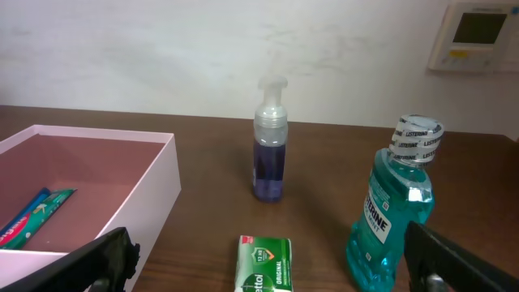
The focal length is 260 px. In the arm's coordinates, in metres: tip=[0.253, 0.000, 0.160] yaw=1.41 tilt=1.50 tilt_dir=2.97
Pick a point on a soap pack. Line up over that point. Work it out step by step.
Soap pack: pixel (263, 264)
Where the gripper would land: below the image
Error right in the image ≈ 0.012 m
Error up in the image ≈ 0.098 m
Image right, in the arm's axes = (cos(yaw), sin(yaw)) = (cos(1.41), sin(1.41)) = (0.160, 0.987)
Image up, in the arm's axes = (-sin(yaw), cos(yaw)) = (-0.987, 0.160)
Move = error right × image right + error up × image up = 0.012 × (0.160, 0.987) + 0.098 × (-0.987, 0.160) = (-0.095, 0.028) m
Target = tip + move = (0.253, 0.000) + (-0.095, 0.028) = (0.158, 0.028) m
Length of the move = √((-0.095)² + 0.028²) = 0.099 m
Lined up already (within 0.02 m)? 0.099 ≥ 0.02, so no
